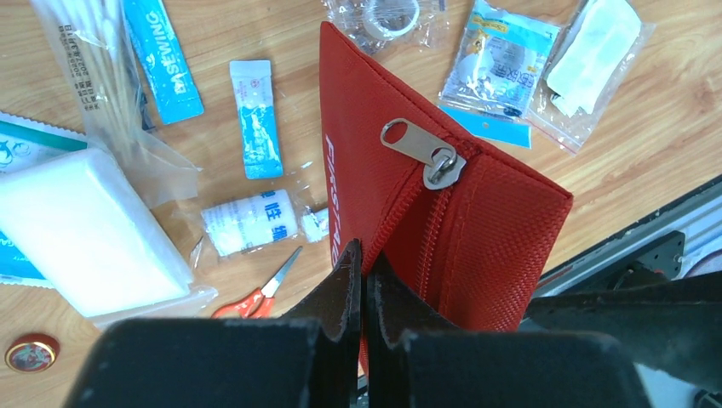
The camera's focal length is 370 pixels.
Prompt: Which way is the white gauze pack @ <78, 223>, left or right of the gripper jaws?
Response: I'd say left.

